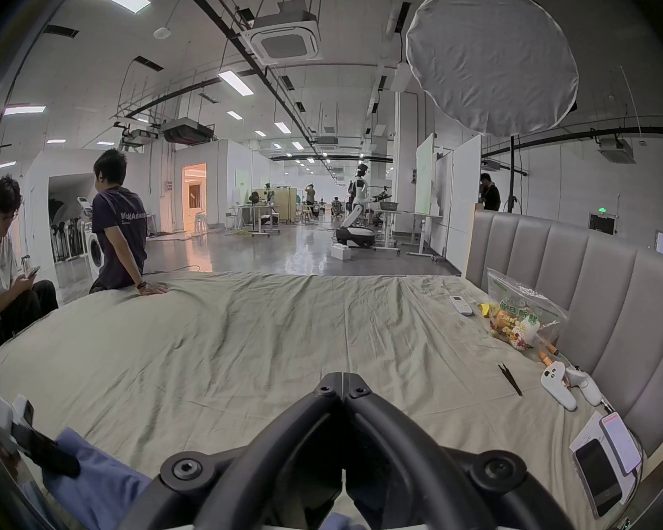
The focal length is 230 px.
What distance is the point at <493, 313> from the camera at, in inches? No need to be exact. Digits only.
20
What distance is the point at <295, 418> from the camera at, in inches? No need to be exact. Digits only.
3
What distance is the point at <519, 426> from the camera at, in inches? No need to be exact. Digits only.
9
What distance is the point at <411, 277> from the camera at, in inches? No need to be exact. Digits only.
40
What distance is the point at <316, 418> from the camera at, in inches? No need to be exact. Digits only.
3
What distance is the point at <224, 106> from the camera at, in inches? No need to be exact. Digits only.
224
